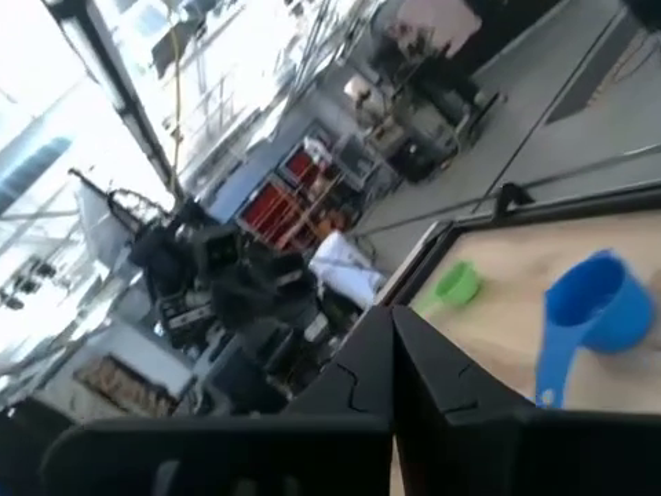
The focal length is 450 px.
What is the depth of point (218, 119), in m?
4.991
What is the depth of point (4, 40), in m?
3.107
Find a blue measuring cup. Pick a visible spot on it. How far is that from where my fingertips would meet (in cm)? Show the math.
Where the fingertips would meet: at (386, 328), depth ≈ 10.9 cm
Blue measuring cup: at (602, 316), depth ≈ 33.7 cm
Forward = object depth − fingertip depth = 33.7 − 10.9 = 22.8 cm
Right of the fingertips ≈ 18.6 cm
Down from the fingertips ≈ 3.0 cm
Distance = √(forward² + right² + down²) = √(22.8² + 18.6² + 3.0²) = 29.6 cm
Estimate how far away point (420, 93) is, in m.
5.245
